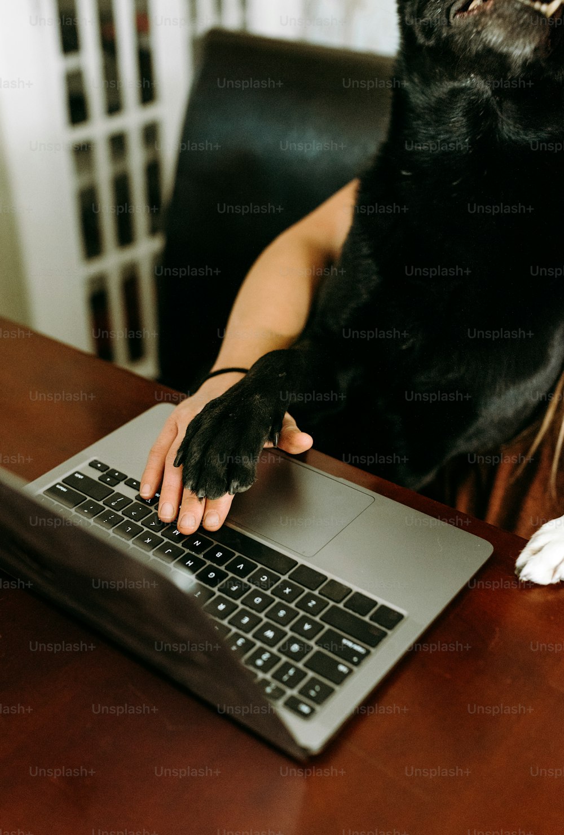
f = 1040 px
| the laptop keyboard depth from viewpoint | 676 mm |
